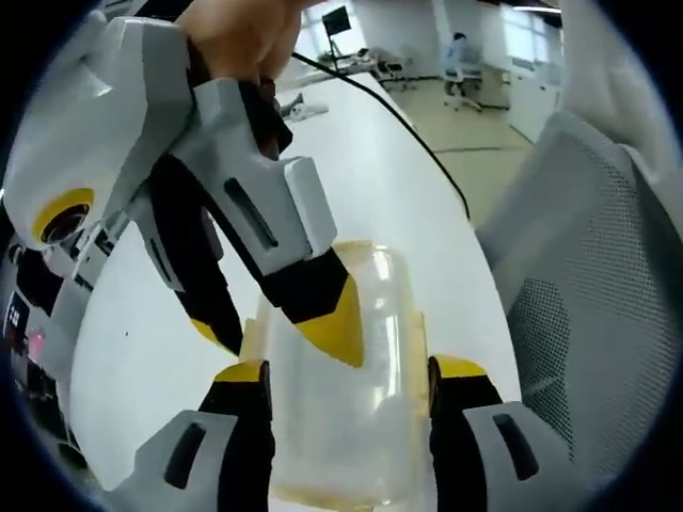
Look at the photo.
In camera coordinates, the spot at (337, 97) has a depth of 77.7 centimeters.
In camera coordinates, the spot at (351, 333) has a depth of 9.1 centimeters.
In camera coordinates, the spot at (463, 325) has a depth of 18.0 centimeters.
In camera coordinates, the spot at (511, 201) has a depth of 18.7 centimeters.
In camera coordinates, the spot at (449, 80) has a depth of 207.1 centimeters.
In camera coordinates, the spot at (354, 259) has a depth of 24.9 centimeters.
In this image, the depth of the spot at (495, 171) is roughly 148.7 centimeters.
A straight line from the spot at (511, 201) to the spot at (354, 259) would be 18.6 centimeters long.
